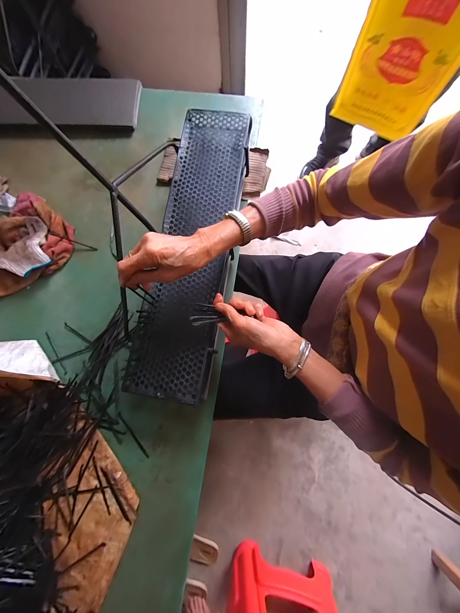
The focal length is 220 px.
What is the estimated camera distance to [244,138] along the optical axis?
0.477 metres

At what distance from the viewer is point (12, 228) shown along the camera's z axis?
0.518m

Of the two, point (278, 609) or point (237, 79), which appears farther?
point (237, 79)

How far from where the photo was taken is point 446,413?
20.2cm

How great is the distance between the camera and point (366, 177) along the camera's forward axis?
272 millimetres

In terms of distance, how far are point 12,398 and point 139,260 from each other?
477 mm

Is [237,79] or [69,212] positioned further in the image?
[237,79]

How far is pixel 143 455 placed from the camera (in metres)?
0.454

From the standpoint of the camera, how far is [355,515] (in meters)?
0.926

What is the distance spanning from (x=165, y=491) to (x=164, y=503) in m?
0.020

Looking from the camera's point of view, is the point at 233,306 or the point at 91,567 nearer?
the point at 233,306

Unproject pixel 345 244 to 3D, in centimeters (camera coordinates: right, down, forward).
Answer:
(59.5, -32.0, 112.8)

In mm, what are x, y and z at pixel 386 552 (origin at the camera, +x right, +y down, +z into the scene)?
(646, 1016, 908)

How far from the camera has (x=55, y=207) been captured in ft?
1.891

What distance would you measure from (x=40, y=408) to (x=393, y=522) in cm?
135.5

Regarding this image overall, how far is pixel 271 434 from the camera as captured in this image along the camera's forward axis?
997 millimetres

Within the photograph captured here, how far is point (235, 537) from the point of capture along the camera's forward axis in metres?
0.939

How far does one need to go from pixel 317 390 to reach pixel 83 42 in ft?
6.007

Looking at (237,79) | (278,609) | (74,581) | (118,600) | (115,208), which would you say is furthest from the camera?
(237,79)

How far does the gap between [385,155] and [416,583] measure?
5.135 ft

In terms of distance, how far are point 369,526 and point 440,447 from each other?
1131mm

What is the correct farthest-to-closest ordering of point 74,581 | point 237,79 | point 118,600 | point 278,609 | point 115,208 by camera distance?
point 237,79, point 278,609, point 118,600, point 74,581, point 115,208

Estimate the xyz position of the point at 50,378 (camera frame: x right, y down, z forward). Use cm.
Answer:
(-37.4, 14.9, 45.8)
